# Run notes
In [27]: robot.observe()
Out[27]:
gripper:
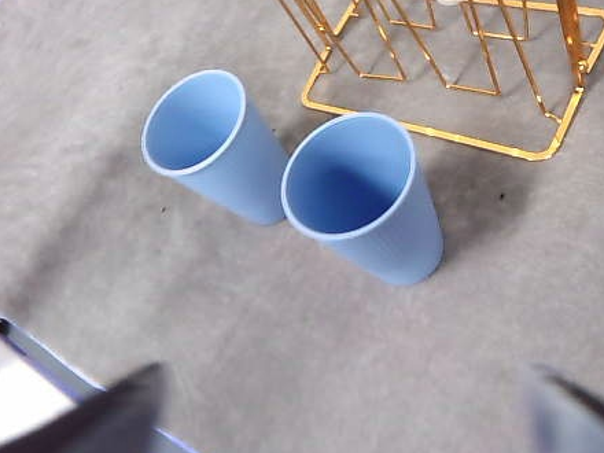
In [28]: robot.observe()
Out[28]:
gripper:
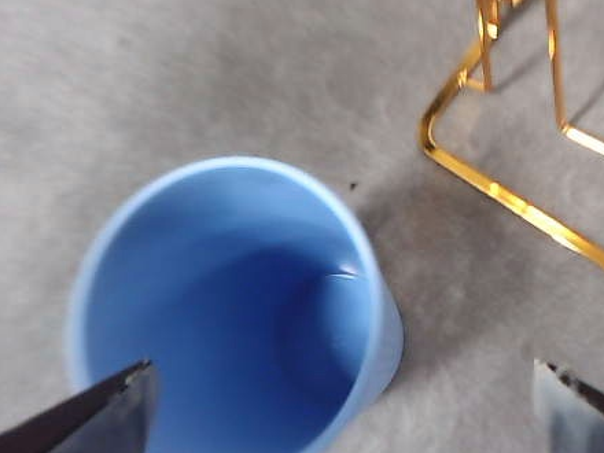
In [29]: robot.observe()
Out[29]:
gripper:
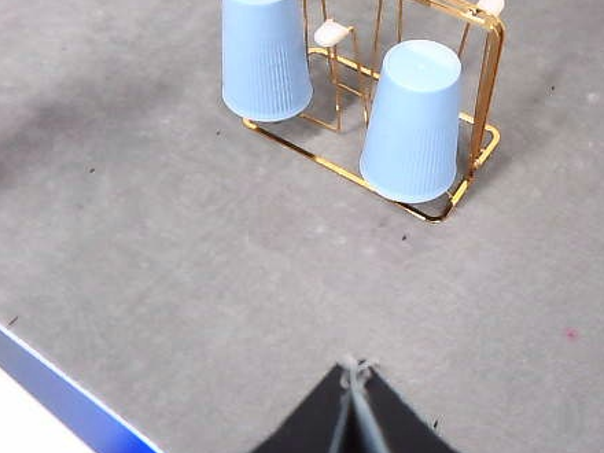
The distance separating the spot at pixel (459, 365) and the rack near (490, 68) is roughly 228 mm.
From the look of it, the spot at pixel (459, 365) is 466 mm from the camera.
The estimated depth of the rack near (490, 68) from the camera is 462 mm.
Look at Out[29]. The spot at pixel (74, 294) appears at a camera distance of 529 mm.
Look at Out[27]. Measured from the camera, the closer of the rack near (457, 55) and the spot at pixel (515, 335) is the spot at pixel (515, 335).
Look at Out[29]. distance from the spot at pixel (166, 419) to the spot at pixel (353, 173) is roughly 268 mm
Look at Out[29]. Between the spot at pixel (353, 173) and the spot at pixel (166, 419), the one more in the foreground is the spot at pixel (166, 419).
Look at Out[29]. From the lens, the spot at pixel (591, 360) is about 458 mm away.
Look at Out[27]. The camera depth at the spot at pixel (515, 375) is 363 mm.
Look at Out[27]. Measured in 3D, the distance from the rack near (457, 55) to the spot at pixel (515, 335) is 236 mm.
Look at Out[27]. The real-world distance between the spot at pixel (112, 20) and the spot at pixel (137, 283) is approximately 351 mm.
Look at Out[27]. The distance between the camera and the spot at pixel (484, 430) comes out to 358 mm.
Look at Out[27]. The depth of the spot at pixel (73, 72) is 725 mm.
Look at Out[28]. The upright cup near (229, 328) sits 223 mm from the camera.
